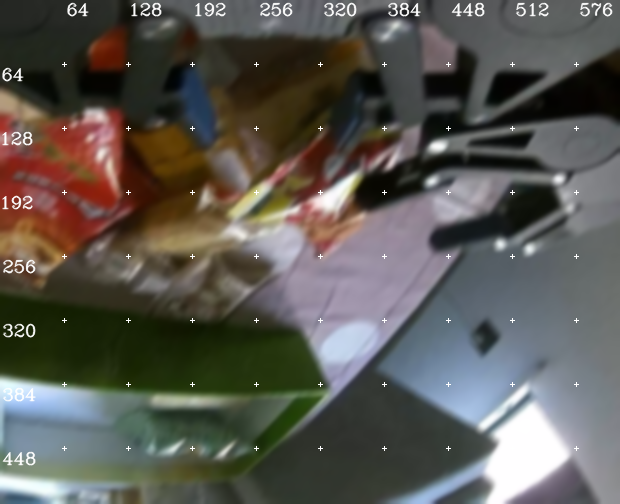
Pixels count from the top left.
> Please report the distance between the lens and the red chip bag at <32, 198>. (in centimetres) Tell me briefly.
About 15.6 centimeters from the camera.
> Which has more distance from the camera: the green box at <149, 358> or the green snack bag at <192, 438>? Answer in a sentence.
That's the green snack bag.
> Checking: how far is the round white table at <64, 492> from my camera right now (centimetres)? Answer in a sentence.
The depth is 68.5 centimeters.
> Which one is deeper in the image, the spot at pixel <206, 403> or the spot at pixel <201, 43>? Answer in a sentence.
The farther one is the spot at pixel <206, 403>.
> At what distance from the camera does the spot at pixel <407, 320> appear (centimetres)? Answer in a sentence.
It's about 140.0 centimeters away.
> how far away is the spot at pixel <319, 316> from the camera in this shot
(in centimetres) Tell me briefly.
About 35.7 centimeters.
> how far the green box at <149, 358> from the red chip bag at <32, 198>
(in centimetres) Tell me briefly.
Roughly 13.5 centimeters.
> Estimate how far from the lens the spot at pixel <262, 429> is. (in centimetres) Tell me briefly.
37.7 centimeters from the camera.
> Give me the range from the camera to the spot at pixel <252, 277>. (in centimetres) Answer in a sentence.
I'd estimate 27.6 centimeters.
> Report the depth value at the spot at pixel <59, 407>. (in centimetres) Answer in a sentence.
That's 31.1 centimeters.
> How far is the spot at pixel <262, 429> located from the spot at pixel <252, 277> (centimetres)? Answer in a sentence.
I get 19.4 centimeters.
